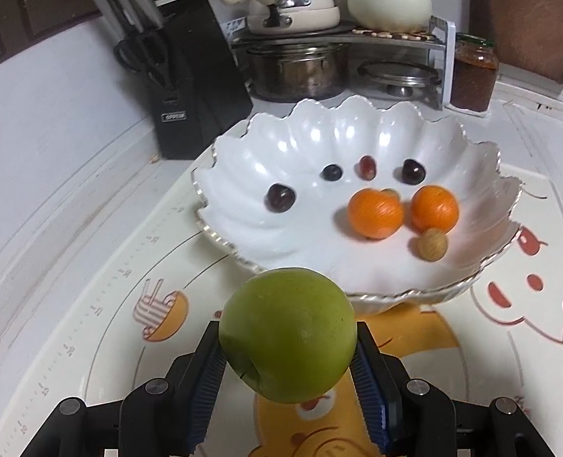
(1) From this vantage point, how far off is the white scalloped bowl at (486, 191) (inches)? Leave out the unit.
Solution: 9.5
(2) Are the camera and the green apple at (287, 333) separated by more than 7 inches? True or false?
Solution: false
(3) Depth of the worktop at (123, 204) from the viewer (inches)? Leave out the unit.
Solution: 14.8
(4) Which one is farther, camera-wise: the spot at (497, 313) or the spot at (292, 316)?
Solution: spot at (497, 313)
(5) Which is closer to the camera if you compare the spot at (513, 349) and the spot at (227, 33)?
Solution: spot at (513, 349)
(6) Depth of the spot at (21, 239) from the viewer (inches)? Leave out the unit.
Solution: 10.8
